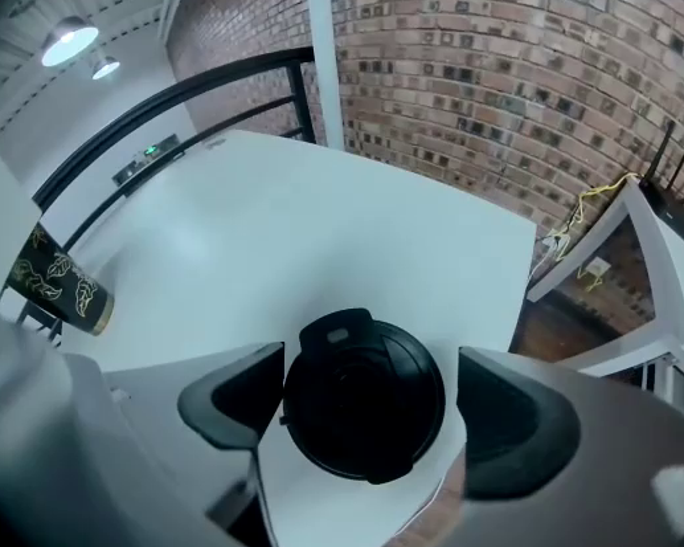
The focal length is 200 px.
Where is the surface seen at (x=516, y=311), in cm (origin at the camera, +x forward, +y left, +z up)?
(12.0, -13.5, -3.4)

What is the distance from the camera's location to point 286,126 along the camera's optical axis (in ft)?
3.990

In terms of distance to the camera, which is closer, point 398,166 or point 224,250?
point 224,250

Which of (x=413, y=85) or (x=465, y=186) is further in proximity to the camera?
(x=465, y=186)

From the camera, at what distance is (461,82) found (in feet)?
1.340

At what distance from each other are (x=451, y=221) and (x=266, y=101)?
1732 millimetres

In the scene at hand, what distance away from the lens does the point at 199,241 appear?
0.231m

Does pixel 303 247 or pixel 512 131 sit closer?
pixel 303 247

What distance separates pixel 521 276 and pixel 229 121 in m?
1.045

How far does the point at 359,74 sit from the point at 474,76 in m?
0.518

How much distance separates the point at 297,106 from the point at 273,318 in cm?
106.8

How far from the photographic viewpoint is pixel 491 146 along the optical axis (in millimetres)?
497

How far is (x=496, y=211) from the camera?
172 mm

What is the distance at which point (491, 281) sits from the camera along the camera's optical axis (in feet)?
0.451

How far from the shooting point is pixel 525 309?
76.0 cm

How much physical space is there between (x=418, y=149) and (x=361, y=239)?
0.812 meters

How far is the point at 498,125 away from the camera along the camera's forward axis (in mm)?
426

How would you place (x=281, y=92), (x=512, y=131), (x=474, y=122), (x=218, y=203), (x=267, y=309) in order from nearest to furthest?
(x=267, y=309) < (x=218, y=203) < (x=512, y=131) < (x=474, y=122) < (x=281, y=92)

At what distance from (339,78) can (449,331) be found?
1.152m

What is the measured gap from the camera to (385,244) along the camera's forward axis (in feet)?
0.582

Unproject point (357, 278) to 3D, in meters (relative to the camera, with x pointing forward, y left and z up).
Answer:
(0.165, -0.013, -0.005)

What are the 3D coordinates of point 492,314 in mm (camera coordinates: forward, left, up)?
(125, -113, -35)

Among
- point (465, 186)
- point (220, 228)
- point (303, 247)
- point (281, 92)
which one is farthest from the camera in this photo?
point (281, 92)
